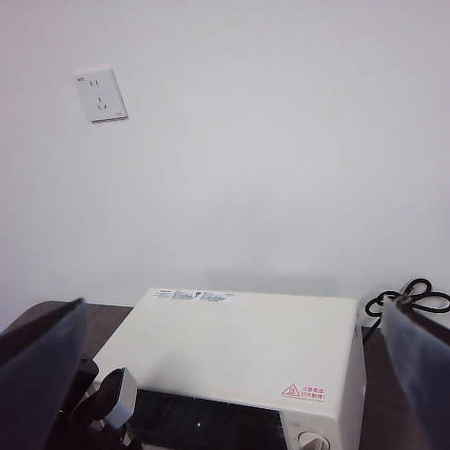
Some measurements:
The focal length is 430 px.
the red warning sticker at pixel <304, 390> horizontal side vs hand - Right.
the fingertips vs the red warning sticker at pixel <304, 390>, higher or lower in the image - Higher.
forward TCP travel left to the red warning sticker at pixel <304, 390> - 27.8 centimetres.
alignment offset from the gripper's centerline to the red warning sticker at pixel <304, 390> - 7.5 centimetres right and 28.2 centimetres down.
